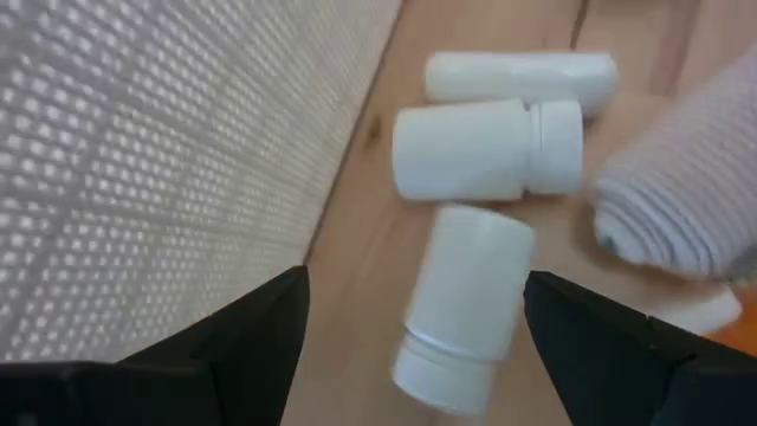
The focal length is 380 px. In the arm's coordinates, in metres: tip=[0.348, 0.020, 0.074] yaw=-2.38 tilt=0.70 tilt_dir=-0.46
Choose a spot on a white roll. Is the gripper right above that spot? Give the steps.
White roll: at (519, 77)
Where the gripper would land: (435, 296)
Error right in the picture ≈ 0.039 m
Error up in the picture ≈ 0.087 m
Picture right, in the arm's axes = (cos(yaw), sin(yaw)) = (cos(-2.38), sin(-2.38)) = (-0.724, -0.690)
Picture up, in the arm's axes = (-sin(yaw), cos(yaw)) = (0.690, -0.724)
Move = error right × picture right + error up × picture up = 0.039 × (-0.724, -0.690) + 0.087 × (0.690, -0.724) = (0.032, -0.090) m
New position = tip + move = (0.348, 0.020) + (0.032, -0.090) = (0.380, -0.070) m
Distance to move = √(0.032² + (-0.090)²) = 0.096 m
Lined up (within 0.02 m)? 0.096 ≥ 0.02, so no
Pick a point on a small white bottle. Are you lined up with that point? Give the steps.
Small white bottle: at (465, 303)
Where the gripper would land: (435, 296)
Error right in the picture ≈ 0.011 m
Error up in the picture ≈ -0.003 m
Picture right, in the arm's axes = (cos(yaw), sin(yaw)) = (cos(-2.38), sin(-2.38)) = (-0.724, -0.690)
Picture up, in the arm's axes = (-sin(yaw), cos(yaw)) = (0.690, -0.724)
Move = error right × picture right + error up × picture up = 0.011 × (-0.724, -0.690) + (-0.003) × (0.690, -0.724) = (-0.010, -0.005) m
New position = tip + move = (0.348, 0.020) + (-0.010, -0.005) = (0.338, 0.015) m
Distance to move = √((-0.010)² + (-0.005)²) = 0.011 m
Lined up (within 0.02 m)? 0.011 < 0.02, so yes
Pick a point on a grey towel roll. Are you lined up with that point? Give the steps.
Grey towel roll: at (693, 202)
Where the gripper would land: (435, 296)
Error right in the picture ≈ 0.084 m
Error up in the picture ≈ 0.025 m
Picture right, in the arm's axes = (cos(yaw), sin(yaw)) = (cos(-2.38), sin(-2.38)) = (-0.724, -0.690)
Picture up, in the arm's axes = (-sin(yaw), cos(yaw)) = (0.690, -0.724)
Move = error right × picture right + error up × picture up = 0.084 × (-0.724, -0.690) + 0.025 × (0.690, -0.724) = (-0.044, -0.076) m
New position = tip + move = (0.348, 0.020) + (-0.044, -0.076) = (0.304, -0.056) m
Distance to move = √((-0.044)² + (-0.076)²) = 0.088 m
Lined up (within 0.02 m)? 0.088 ≥ 0.02, so no
